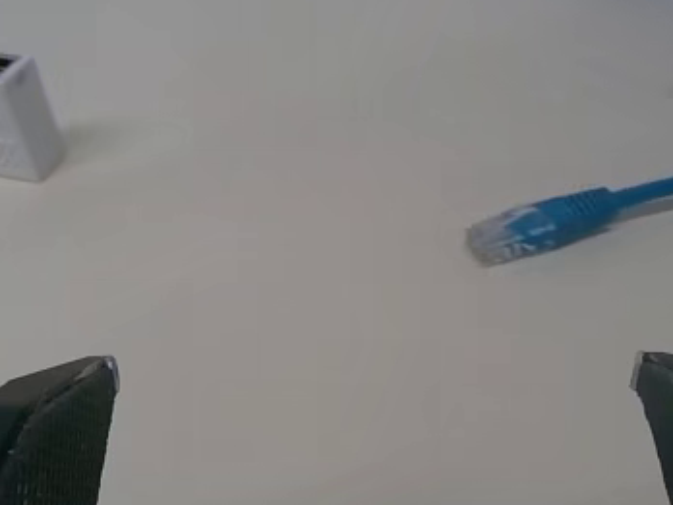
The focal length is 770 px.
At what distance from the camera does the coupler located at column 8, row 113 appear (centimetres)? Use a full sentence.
Relative to the camera, the coupler located at column 8, row 113 sits at a depth of 22.0 cm.
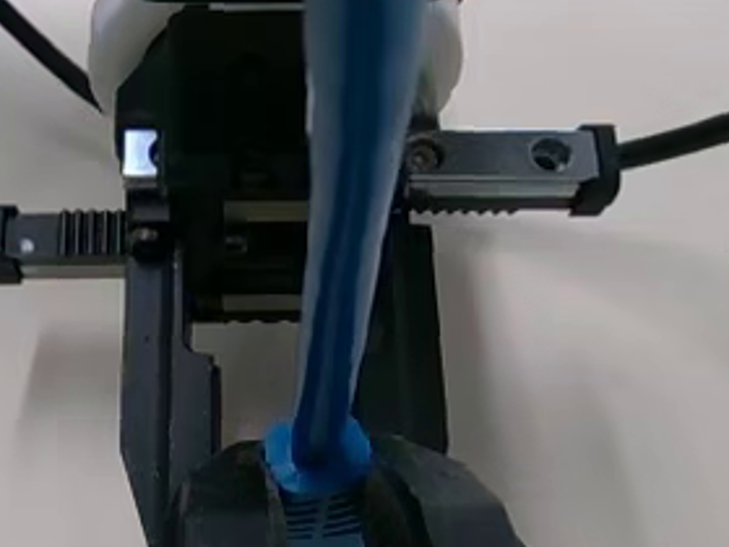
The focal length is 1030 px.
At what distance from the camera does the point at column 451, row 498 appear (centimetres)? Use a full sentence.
Relative to the camera, the point at column 451, row 498 sits at a depth of 7.9 cm.
